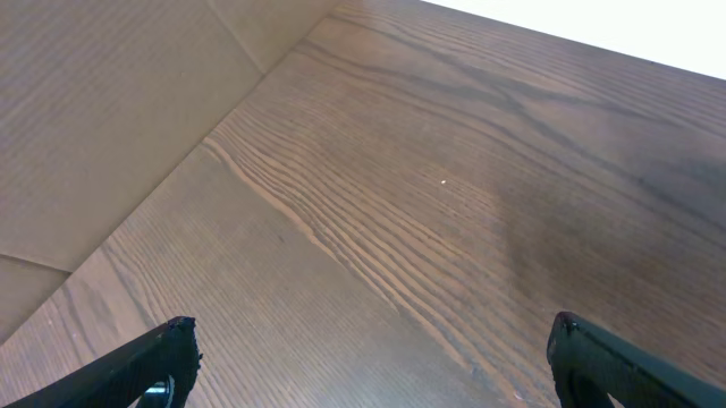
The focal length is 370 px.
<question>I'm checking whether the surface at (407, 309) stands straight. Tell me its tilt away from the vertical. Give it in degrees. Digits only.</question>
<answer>90</answer>
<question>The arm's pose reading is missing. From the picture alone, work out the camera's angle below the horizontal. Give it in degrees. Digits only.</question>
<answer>57</answer>
